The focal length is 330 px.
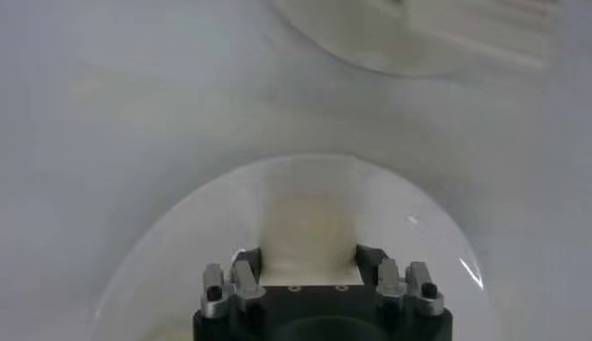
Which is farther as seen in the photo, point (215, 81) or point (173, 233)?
point (215, 81)

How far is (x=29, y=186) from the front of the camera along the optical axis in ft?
0.73

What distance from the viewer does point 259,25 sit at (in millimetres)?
271

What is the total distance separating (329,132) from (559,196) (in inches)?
9.83

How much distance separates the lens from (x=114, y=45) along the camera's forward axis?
0.24m

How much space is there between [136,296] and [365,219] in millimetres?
176

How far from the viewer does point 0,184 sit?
219mm

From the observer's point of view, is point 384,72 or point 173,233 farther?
point 384,72

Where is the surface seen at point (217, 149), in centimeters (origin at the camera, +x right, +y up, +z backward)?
(-6.1, 1.6, -25.4)

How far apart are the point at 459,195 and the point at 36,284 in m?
0.34

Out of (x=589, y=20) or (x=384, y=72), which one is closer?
(x=384, y=72)

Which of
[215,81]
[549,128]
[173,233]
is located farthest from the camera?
[549,128]

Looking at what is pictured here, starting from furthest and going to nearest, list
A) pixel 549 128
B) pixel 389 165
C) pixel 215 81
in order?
pixel 549 128 → pixel 389 165 → pixel 215 81

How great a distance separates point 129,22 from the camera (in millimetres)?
248

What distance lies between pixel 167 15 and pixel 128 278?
0.20 m

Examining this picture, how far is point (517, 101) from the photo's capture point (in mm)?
323

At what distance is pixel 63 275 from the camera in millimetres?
222

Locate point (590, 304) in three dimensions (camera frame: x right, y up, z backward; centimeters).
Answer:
(29.7, -13.5, -32.3)

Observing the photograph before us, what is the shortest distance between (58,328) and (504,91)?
424 mm

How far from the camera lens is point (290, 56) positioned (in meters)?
0.27

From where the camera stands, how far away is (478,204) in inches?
11.91

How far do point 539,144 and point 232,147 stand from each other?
30.1 centimetres

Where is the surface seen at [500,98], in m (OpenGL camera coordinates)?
(0.200, 0.070, -0.318)
